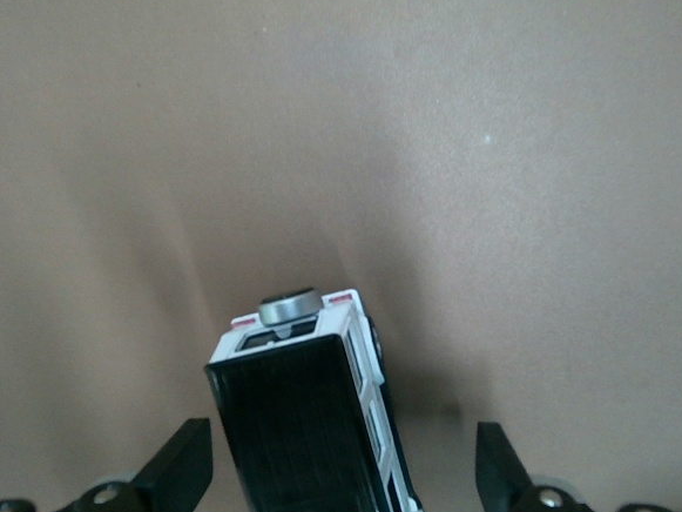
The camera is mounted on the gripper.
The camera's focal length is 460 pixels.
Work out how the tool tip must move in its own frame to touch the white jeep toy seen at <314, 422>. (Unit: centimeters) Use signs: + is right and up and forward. -0.8, 2.1, -3.5
